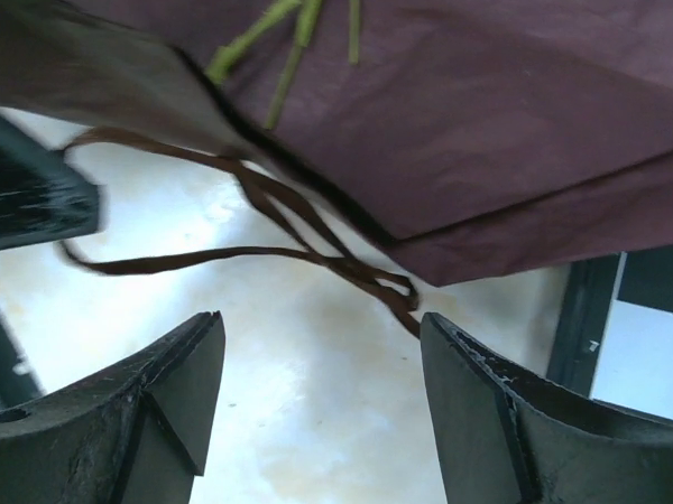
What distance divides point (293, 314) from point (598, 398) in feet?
0.398

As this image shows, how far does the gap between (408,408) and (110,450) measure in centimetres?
14.8

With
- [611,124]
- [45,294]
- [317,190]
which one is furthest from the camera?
[45,294]

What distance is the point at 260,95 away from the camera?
0.217m

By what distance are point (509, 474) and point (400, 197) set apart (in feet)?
0.423

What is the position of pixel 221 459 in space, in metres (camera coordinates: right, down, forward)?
(-0.051, 0.092, 0.213)

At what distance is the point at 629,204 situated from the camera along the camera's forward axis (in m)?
0.158

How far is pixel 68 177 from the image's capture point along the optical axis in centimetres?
12.0

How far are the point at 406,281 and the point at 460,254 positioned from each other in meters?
0.033

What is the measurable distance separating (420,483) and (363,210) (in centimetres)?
11.4

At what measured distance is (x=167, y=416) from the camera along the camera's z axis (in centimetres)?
9.6

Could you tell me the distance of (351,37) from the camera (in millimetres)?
210

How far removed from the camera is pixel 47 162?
114mm

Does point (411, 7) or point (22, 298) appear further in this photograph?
point (22, 298)

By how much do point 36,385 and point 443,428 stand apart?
212 mm

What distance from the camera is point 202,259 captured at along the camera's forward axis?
8.78 inches

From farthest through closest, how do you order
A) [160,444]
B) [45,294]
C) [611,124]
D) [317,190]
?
[45,294], [317,190], [611,124], [160,444]

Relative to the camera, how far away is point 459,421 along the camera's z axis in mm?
106

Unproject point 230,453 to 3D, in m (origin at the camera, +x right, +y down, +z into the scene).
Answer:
(-0.047, 0.089, 0.212)

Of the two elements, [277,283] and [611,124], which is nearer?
[611,124]

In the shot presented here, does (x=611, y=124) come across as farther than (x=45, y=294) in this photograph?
No

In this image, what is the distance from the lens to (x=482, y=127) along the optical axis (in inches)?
7.32

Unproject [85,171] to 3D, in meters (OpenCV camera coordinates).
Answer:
(-0.125, -0.040, 0.239)
